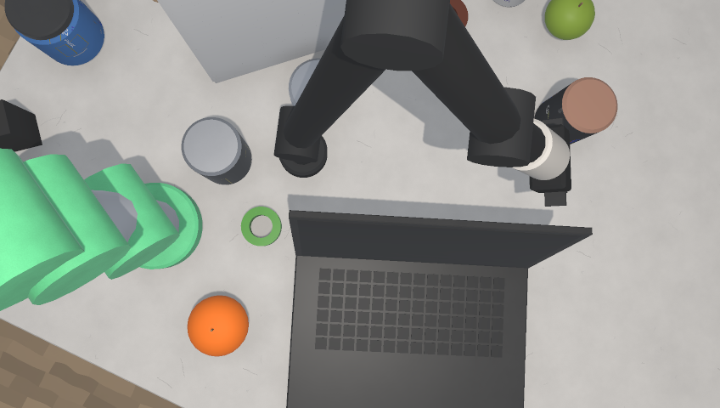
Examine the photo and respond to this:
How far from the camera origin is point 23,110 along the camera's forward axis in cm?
77.9

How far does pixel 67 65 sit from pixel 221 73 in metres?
0.22

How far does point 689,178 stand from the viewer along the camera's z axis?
861mm

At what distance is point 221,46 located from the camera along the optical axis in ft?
2.32

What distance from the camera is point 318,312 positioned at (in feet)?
2.63

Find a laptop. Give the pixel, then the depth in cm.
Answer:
[412, 309], 81.1 cm

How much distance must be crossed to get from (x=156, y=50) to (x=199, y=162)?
0.746ft

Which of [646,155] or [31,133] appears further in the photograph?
[646,155]

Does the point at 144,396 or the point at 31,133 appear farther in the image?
the point at 144,396

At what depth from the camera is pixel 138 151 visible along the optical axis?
32.18 inches

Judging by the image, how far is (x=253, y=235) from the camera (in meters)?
0.80

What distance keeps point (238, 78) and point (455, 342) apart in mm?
487

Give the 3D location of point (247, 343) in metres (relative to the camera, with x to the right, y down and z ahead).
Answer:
(-0.157, 0.195, 0.806)

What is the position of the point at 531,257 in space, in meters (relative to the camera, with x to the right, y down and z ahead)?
(0.223, 0.069, 0.752)

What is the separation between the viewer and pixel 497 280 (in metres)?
0.82

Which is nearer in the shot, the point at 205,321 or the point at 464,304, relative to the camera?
the point at 205,321

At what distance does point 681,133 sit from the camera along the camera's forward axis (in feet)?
2.84

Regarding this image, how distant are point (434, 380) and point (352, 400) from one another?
11.7 cm

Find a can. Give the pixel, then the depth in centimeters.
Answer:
[582,108], 74.5 centimeters
